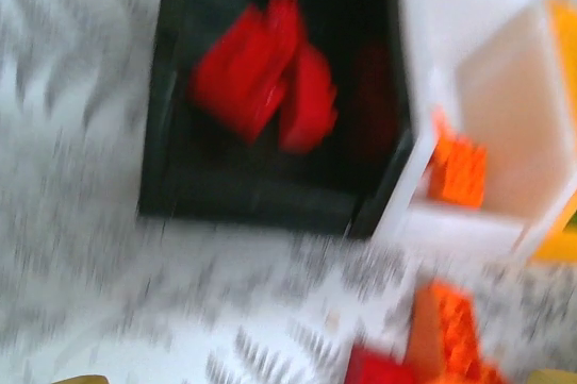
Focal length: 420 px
<question>How much jaw opening does the orange block at 442,339 require? Use a full sentence.</question>
<answer>To fit around the orange block at 442,339, the fingers should spread 0.039 meters.</answer>
<question>What's the z-distance of the orange block at 442,339 from the camera? Use a full sentence.</question>
<answer>The camera depth at the orange block at 442,339 is 0.234 meters.</answer>
